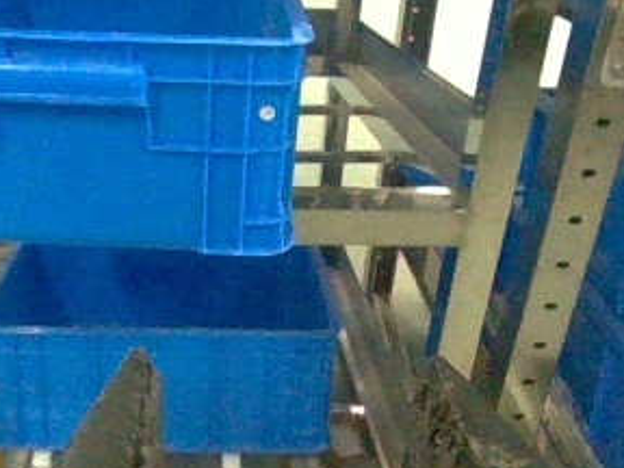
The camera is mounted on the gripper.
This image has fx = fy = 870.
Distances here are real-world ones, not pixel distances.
<question>how far between the spot at column 9, row 141 and the spot at column 297, row 412</question>
<answer>~56.8 cm</answer>
<question>What's the camera's distance to the spot at column 157, row 189?</question>
<answer>~60.0 cm</answer>
<question>Tell me the distance from the viewpoint to the spot at column 477, row 237.</question>
<answer>~77.1 cm</answer>
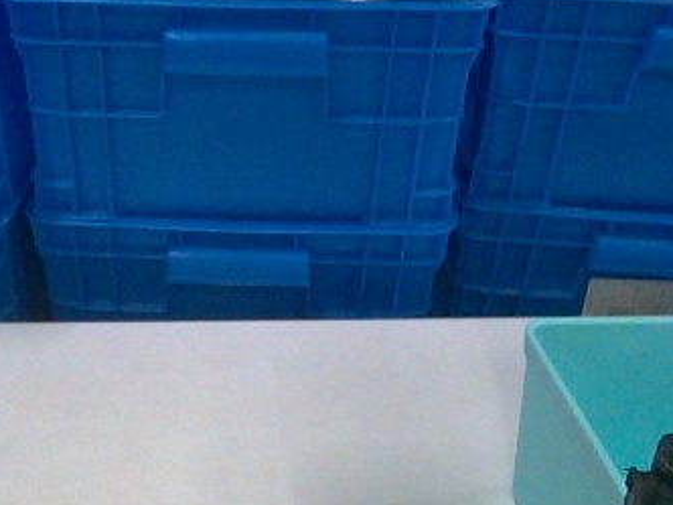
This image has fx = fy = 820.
<question>how far between the spot at column 41, row 240 and the spot at column 256, row 339</question>
<answer>~18.0 cm</answer>
<question>What's the camera's distance to the spot at column 155, row 189?</question>
<answer>~57.2 cm</answer>
<question>Tell me the distance from the viewpoint to the spot at column 120, row 114.</question>
<answer>~54.0 cm</answer>
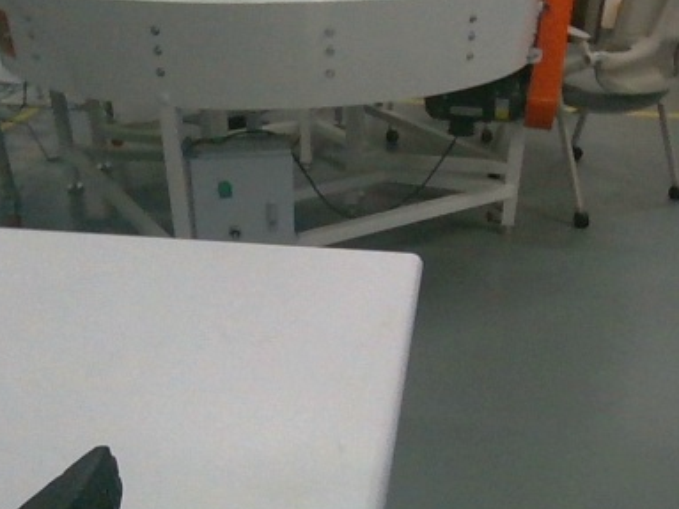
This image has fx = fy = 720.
<question>how far between the spot at column 612, row 73 and the spot at column 16, row 453</question>
<answer>~230.3 cm</answer>
<question>What's the camera's distance to the spot at column 226, row 417?</question>
<answer>~49.7 cm</answer>
<question>Tell me the distance from the viewpoint to the spot at column 390, row 341.</question>
<answer>~57.7 cm</answer>
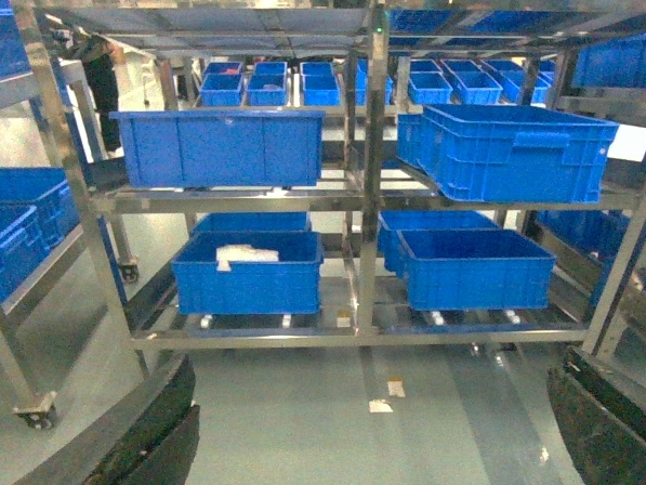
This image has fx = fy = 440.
<question>how far between the spot at column 159, row 442 and the spot at column 288, row 12</question>
<answer>~96.1 cm</answer>
<question>What's the camera's distance to the spot at column 447, row 398?</question>
<answer>~133.0 cm</answer>
<question>Tell me the distance from the viewpoint to the spot at column 17, row 187.</question>
<answer>~160.0 cm</answer>
